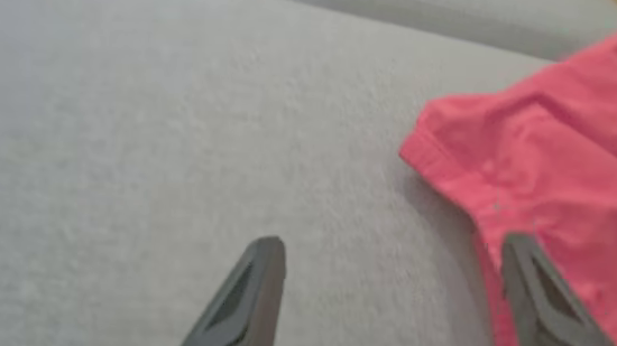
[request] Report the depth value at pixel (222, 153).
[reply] around 0.249 m
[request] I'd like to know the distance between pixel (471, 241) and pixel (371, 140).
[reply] around 0.076 m
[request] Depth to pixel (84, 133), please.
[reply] around 0.243 m
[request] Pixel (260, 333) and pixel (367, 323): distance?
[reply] around 0.116 m
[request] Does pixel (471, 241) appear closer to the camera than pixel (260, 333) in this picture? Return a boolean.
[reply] false
